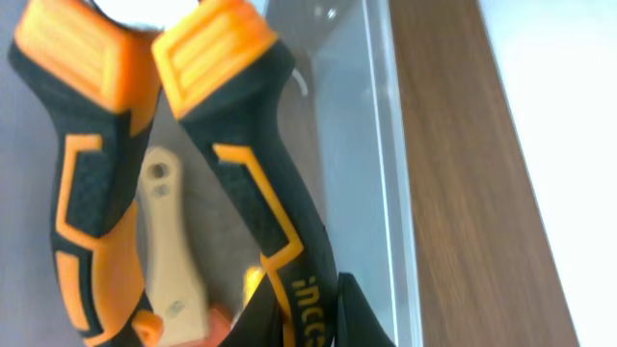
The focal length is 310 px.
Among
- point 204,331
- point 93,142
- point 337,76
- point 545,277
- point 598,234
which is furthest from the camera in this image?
point 545,277

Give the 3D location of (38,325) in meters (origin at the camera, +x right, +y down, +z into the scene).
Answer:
(-0.172, 0.098, 0.199)

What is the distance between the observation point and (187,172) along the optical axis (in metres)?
0.225

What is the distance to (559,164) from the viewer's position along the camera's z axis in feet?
0.987

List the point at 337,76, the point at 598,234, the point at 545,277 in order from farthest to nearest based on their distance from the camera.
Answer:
the point at 545,277 → the point at 598,234 → the point at 337,76

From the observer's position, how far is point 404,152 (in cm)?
29.3

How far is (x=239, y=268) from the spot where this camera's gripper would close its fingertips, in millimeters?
152

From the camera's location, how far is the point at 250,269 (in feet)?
0.769

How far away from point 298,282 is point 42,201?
0.223 metres

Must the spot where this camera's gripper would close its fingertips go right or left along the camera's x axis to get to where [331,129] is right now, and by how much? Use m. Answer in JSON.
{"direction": "right", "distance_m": 0.021}

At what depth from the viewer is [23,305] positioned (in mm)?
198

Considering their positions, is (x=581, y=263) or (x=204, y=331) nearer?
(x=204, y=331)

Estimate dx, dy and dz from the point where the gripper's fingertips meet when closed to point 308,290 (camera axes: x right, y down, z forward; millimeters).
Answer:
(1, -8, -25)

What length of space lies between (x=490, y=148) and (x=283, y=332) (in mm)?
322

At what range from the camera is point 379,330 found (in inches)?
2.40

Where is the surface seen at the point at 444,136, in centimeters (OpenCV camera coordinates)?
(13.7, -3.5, 30.7)

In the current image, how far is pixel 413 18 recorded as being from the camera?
0.314m

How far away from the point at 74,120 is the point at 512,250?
1.213ft

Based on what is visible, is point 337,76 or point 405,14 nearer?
point 337,76

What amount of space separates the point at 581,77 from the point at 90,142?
0.357 metres

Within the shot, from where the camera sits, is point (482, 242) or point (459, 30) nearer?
point (482, 242)

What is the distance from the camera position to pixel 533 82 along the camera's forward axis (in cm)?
30.5

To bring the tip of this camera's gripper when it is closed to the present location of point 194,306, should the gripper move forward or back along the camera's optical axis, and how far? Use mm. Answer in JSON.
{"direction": "forward", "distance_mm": 112}

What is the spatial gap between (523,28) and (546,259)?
237 mm

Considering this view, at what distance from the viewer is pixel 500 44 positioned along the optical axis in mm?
324

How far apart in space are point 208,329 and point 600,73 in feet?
1.192

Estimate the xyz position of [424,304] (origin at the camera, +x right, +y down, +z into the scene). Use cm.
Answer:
(10.7, 11.8, 27.9)
